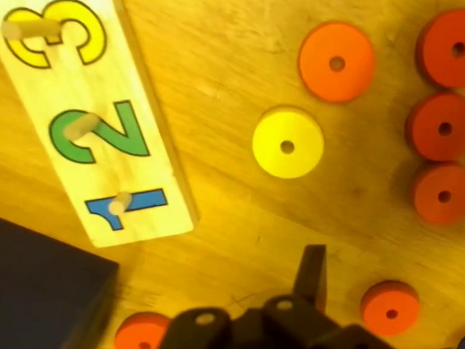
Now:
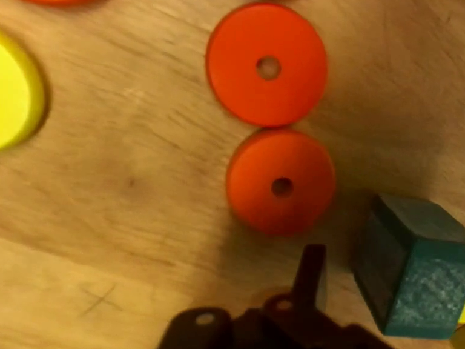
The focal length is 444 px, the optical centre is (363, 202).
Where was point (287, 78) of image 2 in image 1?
[454, 134]
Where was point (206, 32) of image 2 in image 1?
[408, 106]
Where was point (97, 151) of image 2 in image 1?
[342, 173]
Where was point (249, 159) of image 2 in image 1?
[427, 180]
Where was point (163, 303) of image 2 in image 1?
[364, 260]
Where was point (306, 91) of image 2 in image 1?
[464, 141]
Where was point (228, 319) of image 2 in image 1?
on the gripper
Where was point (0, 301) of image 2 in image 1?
[283, 254]
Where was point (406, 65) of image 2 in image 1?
out of view
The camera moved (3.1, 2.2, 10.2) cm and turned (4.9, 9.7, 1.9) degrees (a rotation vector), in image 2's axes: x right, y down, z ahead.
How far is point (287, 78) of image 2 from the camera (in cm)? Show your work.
In image 1: (454, 134)
Lens distortion: small
Corrected for the turn = (454, 134) rotated by (-4.9, -9.7, -1.9) degrees = (375, 172)
Disparity in y = 172 - 78 = 94 px
Pixels from centre = 172 - 202 = -30 px
Depth = (focal length * move down - pixels from centre * move ahead) / disparity = (444 * 2.2 - (-30) * 10.2) / 94 = (976.8 - (-306)) / 94 = 1282.8 / 94 = 13.6 cm
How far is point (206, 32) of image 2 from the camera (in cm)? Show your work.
In image 1: (408, 106)
Lens distortion: small
Corrected for the turn = (408, 106) rotated by (-4.9, -9.7, -1.9) degrees = (330, 145)
Disparity in x = 330 - 206 = 124 px
Pixels from centre = 330 - 363 = -33 px
Depth = (focal length * move right - pixels from centre * move ahead) / disparity = (444 * 3.1 - (-33) * 10.2) / 124 = (1376.4 - (-336.6)) / 124 = 1713 / 124 = 13.8 cm
